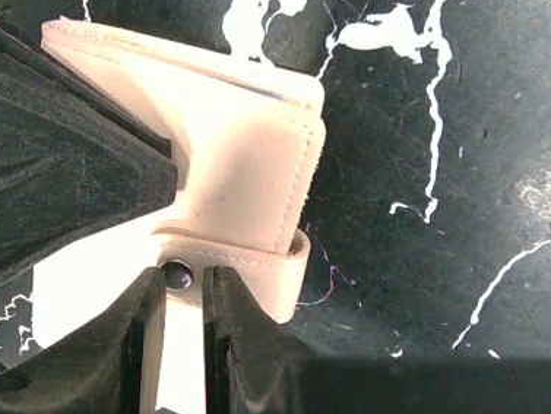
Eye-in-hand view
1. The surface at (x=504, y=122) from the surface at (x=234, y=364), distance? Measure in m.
0.088 m
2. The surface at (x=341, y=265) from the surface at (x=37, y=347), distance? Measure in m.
0.130 m
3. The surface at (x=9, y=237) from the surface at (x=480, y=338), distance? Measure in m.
0.122 m
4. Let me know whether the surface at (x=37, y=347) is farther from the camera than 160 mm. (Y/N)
Y
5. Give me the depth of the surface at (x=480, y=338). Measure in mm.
159 mm
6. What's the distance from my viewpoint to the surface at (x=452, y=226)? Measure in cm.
14.8 cm
